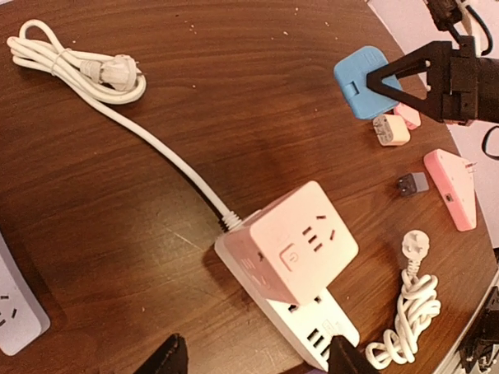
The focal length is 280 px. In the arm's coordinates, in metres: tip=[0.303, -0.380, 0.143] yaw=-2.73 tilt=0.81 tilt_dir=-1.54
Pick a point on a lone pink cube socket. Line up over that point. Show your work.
Lone pink cube socket: pixel (305, 240)
Where the gripper would land: (197, 316)
Gap right in the image ~ 0.047 m
Gap up in the image ~ 0.054 m
Image right, in the arm's axes = (cos(yaw), sin(yaw)) = (cos(-2.73), sin(-2.73)) = (-0.916, -0.400)
Image up, in the arm's axes = (-sin(yaw), cos(yaw)) = (0.400, -0.916)
Move = gap right * image right + gap up * image up = 0.047 * (-0.916, -0.400) + 0.054 * (0.400, -0.916) = (-0.021, -0.068) m
Target = tip + move = (0.303, -0.380) + (-0.021, -0.068) = (0.282, -0.448) m
Distance to move = sqrt((-0.021)**2 + (-0.068)**2) = 0.071 m
Lined up before moving (within 0.02 m)? 0.071 >= 0.02, so no
